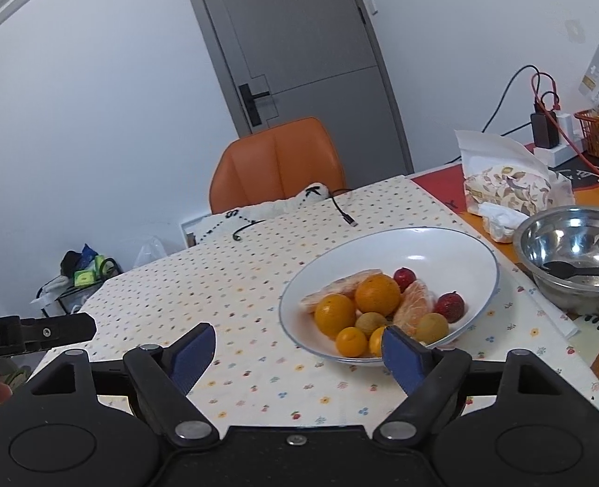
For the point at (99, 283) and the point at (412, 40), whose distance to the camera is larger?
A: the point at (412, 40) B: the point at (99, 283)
B
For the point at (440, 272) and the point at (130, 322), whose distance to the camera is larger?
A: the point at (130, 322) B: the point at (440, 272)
A
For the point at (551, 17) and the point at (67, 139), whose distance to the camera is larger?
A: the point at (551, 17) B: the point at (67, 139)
B
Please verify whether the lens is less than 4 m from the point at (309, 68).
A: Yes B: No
A
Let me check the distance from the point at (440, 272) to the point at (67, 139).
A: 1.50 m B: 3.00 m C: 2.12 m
C
